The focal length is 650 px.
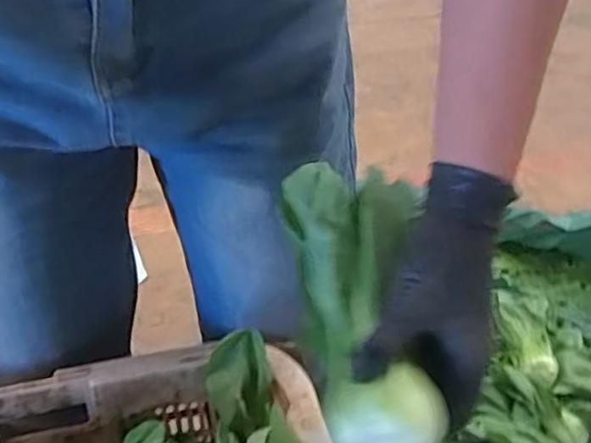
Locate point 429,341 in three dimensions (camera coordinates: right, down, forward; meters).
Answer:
(0.072, 0.065, 0.348)

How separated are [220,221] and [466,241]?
9.75 inches

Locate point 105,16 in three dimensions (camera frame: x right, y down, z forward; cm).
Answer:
(-10.9, -11.8, 37.7)

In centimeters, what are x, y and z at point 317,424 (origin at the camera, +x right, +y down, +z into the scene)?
(1.8, 16.5, 52.5)

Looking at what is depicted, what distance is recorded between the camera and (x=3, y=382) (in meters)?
0.584

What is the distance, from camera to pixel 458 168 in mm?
358

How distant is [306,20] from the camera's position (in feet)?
1.525

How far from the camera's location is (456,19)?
1.223 ft

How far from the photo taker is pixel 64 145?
482 mm

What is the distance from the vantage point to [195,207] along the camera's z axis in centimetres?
55.4

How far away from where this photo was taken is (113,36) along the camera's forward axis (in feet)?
1.284

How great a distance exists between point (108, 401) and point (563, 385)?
29.02 inches

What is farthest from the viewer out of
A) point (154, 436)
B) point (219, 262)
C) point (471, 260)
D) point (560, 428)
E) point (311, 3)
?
point (560, 428)

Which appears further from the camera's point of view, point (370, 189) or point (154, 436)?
point (154, 436)

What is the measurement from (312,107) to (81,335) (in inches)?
12.11

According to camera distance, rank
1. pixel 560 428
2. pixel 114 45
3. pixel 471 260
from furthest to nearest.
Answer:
pixel 560 428 → pixel 114 45 → pixel 471 260

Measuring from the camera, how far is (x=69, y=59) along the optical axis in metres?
0.429

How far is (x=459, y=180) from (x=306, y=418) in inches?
10.42

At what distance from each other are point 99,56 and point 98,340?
0.316 meters

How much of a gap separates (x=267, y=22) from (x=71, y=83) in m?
0.138

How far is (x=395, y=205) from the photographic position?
41.0cm

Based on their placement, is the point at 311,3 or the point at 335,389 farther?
the point at 311,3

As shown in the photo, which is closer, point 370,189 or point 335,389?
point 335,389
